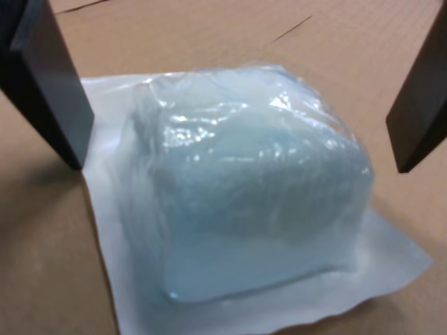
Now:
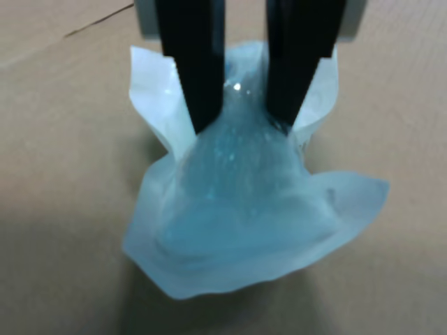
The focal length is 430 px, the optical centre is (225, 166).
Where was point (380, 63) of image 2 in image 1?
[369, 75]
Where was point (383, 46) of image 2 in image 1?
[373, 59]
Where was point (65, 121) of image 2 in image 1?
[5, 102]
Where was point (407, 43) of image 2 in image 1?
[398, 59]
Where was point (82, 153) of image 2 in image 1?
[18, 137]
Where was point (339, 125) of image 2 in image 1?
hidden
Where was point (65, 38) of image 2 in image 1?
hidden
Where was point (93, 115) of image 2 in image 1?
hidden
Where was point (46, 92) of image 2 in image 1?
out of view
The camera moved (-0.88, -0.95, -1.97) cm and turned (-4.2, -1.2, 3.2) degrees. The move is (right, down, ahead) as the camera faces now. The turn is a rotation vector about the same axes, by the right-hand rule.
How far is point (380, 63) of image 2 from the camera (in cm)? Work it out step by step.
In image 1: (369, 75)
Lens distortion: small
Corrected for the turn = (369, 75) rotated by (4.2, 1.2, -3.2) degrees = (376, 32)
Shift in y = 32 − 63 = -31 px
Pixels from centre = 32 − 166 = -134 px
Depth = (focal length × move down − pixels from centre × move ahead) / shift = (430 × (-0.95) − (-134) × (-1.97)) / (-31) = (-408.5 − 263.98) / (-31) = -672.48 / (-31) = 21.7 cm
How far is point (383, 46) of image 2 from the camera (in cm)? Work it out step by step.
In image 1: (373, 59)
Lens distortion: small
Corrected for the turn = (373, 59) rotated by (4.2, 1.2, -3.2) degrees = (379, 15)
Shift in y = 15 − 46 = -31 px
Pixels from centre = 15 − 166 = -151 px
Depth = (focal length × move down − pixels from centre × move ahead) / shift = (430 × (-0.95) − (-151) × (-1.97)) / (-31) = (-408.5 − 297.47) / (-31) = -705.97 / (-31) = 22.8 cm
